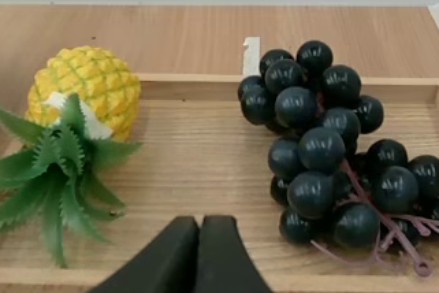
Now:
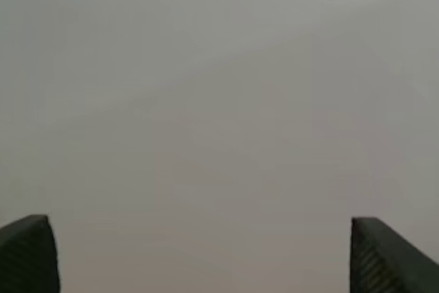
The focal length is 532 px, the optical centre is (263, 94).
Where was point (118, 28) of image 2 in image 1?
out of view
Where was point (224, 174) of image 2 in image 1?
out of view
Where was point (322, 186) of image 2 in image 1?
out of view
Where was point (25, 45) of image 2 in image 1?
out of view
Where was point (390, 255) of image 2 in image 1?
on the gripper
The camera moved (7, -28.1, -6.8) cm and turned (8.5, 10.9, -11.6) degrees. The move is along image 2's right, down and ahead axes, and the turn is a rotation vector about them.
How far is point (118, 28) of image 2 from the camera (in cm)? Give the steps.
Same point in image 1: out of view, so can't triangulate
Depth by eye ≈ 39.2 cm
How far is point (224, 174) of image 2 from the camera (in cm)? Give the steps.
Same point in image 1: out of view, so can't triangulate
Depth by eye ≈ 45.9 cm
